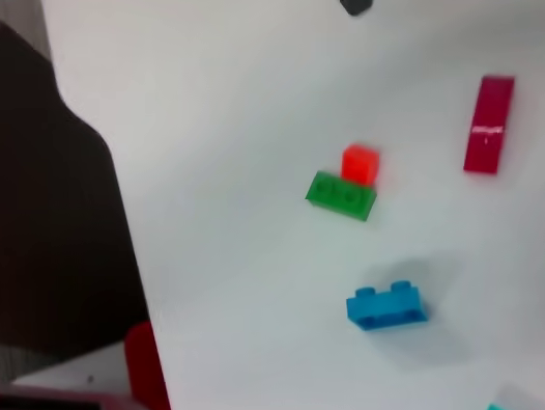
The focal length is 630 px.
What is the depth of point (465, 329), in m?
0.287
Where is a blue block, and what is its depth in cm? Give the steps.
Location: (386, 307)
Opposite edges: (348, 311), (420, 299)
Apparent size = √((420 - 348)² + (311 - 299)²) = 73 px
Actual size ≈ 3.2 cm
Distance from the camera = focal length · actual size / apparent size = 630 · 3.2 / 73 = 27.6 cm
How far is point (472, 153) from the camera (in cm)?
29.8
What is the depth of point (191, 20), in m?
0.385
